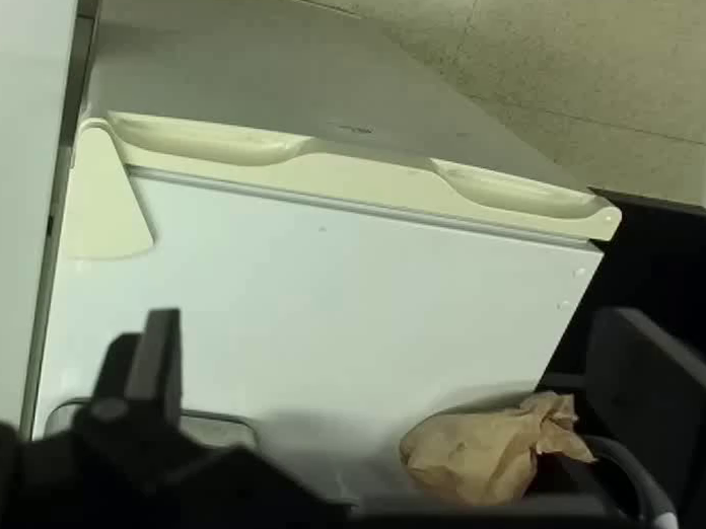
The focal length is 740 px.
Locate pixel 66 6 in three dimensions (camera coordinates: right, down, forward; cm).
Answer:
(-25.0, -22.7, 62.3)

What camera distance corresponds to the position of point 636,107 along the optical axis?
5.574 feet

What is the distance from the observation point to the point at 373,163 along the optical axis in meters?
0.631

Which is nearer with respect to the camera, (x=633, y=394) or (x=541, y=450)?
(x=633, y=394)

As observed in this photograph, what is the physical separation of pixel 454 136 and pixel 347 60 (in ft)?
0.984

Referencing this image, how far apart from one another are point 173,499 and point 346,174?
1.795 ft

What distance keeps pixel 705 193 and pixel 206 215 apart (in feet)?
5.110

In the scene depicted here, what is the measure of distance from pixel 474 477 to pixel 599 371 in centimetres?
55.1

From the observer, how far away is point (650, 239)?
1.727 m

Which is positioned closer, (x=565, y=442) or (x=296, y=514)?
(x=296, y=514)

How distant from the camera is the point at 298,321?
0.677 metres

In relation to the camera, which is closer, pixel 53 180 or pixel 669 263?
pixel 53 180

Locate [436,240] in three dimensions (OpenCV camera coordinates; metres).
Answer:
(0.071, -0.021, 0.669)

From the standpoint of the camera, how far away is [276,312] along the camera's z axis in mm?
667

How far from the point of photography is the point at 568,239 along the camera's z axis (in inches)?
28.11

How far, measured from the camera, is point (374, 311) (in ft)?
2.267

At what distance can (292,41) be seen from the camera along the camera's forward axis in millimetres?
1067

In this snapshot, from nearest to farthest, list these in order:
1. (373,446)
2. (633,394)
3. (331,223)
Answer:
(633,394)
(331,223)
(373,446)

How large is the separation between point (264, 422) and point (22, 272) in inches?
11.46

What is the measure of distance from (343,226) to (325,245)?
23 millimetres

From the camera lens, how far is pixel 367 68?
1011 millimetres

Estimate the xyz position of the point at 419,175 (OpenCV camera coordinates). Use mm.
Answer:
(55, -76, 646)

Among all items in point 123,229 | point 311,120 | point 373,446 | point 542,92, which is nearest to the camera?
point 123,229
